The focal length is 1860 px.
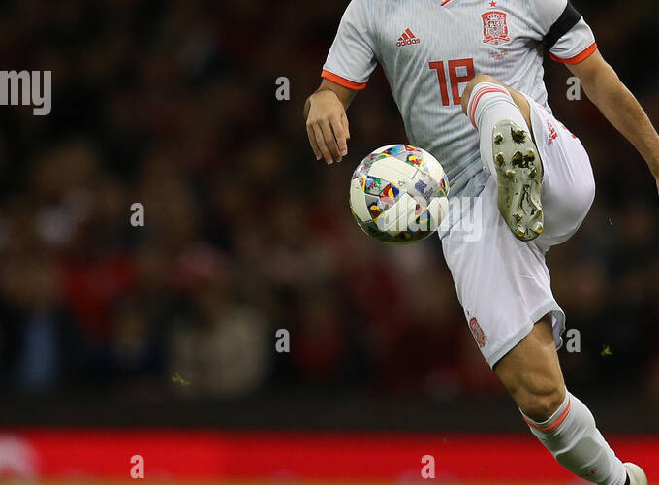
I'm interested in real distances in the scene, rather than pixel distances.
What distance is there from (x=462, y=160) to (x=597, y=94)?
2.02 ft

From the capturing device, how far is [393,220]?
700cm

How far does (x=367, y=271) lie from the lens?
14.9 metres

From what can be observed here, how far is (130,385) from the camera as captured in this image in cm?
1451

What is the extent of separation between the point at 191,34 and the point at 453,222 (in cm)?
946

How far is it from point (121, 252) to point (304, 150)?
1.94m

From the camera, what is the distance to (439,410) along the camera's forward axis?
14307 mm

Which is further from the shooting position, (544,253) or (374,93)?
(374,93)

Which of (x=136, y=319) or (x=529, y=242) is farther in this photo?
(x=136, y=319)

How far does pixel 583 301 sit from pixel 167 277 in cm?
330

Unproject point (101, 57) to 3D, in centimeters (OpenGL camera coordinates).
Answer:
(-201, 163, -1655)

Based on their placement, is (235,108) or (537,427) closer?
(537,427)

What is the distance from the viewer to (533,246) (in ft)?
24.8

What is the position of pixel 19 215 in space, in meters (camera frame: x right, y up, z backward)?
(-2.53, 0.22, -15.41)

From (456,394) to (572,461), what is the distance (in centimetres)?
676

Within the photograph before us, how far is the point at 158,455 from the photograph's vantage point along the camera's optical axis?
48.3ft

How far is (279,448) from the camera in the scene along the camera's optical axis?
14.7m

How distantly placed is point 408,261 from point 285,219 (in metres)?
1.10

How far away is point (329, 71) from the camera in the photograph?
7589 mm

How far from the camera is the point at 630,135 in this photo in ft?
24.7

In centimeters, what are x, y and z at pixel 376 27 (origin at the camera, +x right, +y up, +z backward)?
(19, 88, -766)
